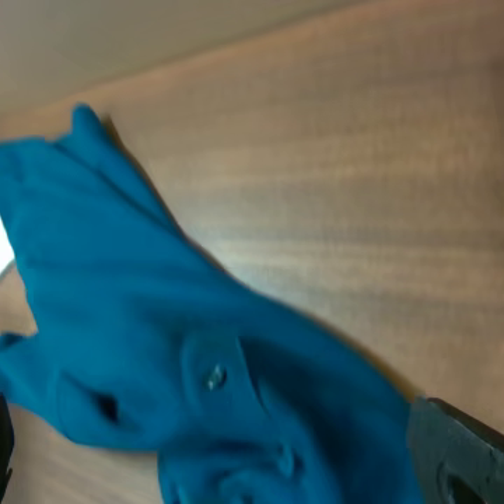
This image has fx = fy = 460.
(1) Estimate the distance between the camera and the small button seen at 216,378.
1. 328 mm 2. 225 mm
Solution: 2
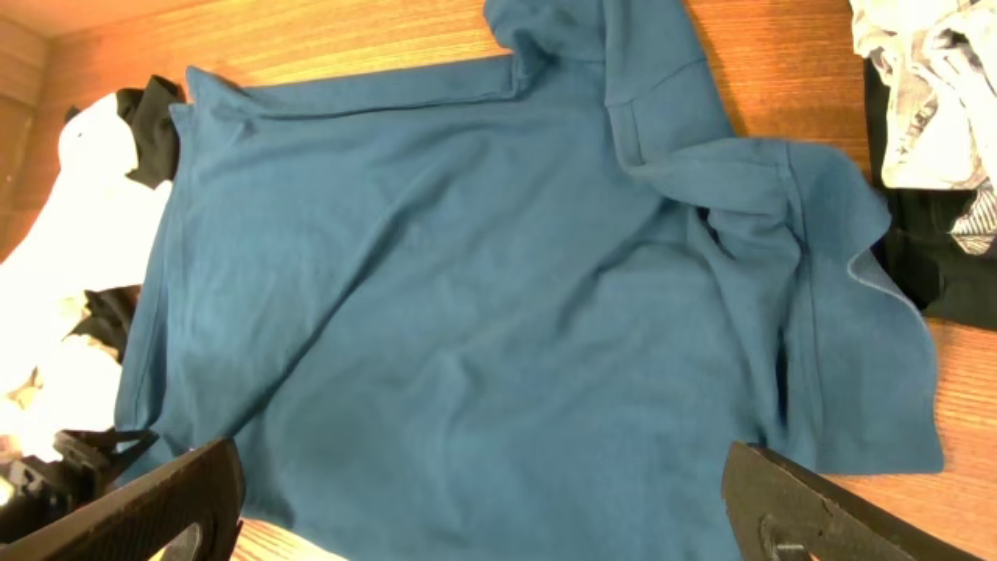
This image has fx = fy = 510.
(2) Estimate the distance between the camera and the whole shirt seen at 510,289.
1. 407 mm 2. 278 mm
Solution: 1
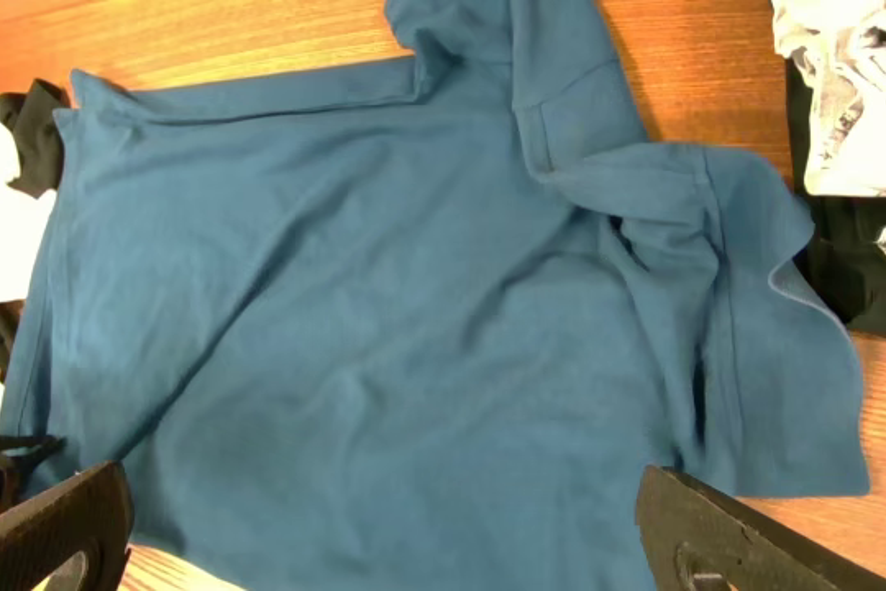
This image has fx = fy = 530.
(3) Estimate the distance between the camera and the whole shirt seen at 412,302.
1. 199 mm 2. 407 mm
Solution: 2
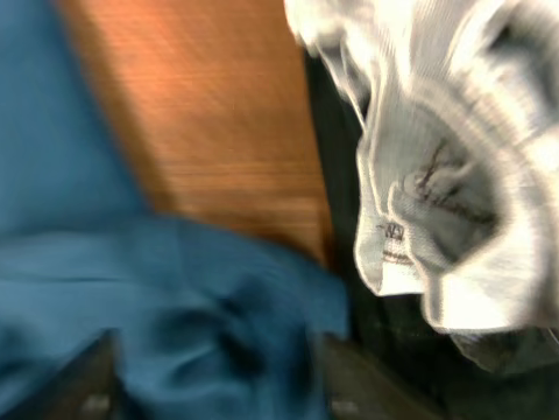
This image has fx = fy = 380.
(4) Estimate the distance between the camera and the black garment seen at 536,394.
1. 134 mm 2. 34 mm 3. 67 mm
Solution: 1
